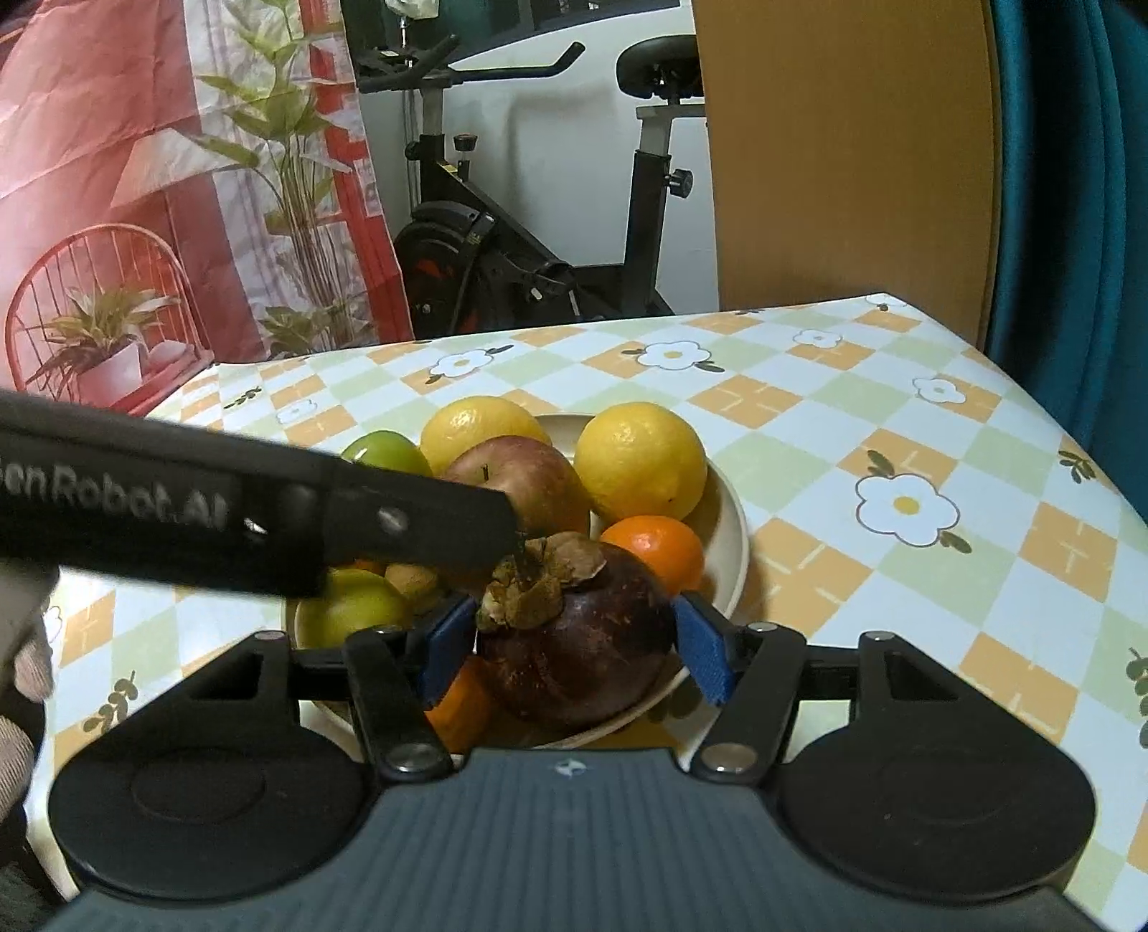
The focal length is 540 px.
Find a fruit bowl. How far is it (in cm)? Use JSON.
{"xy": [719, 519], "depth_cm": 21.6}
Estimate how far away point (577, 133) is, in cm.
114.9
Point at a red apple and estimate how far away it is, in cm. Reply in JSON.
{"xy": [547, 496], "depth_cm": 18.5}
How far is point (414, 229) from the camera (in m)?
1.221
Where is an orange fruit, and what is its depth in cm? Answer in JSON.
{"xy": [659, 542], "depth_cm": 18.6}
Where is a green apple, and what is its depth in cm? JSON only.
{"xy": [380, 448], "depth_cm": 20.3}
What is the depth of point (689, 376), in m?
0.370
